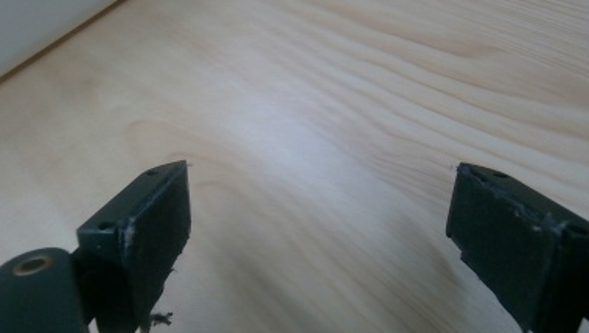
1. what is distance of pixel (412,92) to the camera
0.145 meters
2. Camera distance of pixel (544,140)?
0.126 meters
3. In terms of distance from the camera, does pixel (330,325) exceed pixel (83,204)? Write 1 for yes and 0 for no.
0
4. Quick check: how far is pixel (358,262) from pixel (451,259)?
0.030 meters
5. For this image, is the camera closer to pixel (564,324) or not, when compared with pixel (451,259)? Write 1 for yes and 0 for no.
1
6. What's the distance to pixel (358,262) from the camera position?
0.112 meters
